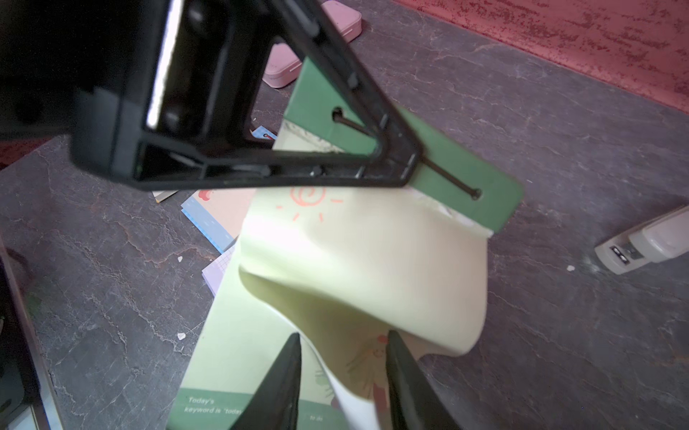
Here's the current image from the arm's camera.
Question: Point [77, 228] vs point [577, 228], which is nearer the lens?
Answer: point [577, 228]

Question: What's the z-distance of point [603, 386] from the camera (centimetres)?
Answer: 20.2 cm

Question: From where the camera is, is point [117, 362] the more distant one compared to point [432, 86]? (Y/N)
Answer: N

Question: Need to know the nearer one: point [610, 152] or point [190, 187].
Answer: point [190, 187]

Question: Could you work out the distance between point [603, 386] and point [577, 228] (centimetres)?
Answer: 13.8 cm

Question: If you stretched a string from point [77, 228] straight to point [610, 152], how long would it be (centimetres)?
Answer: 68.0 cm

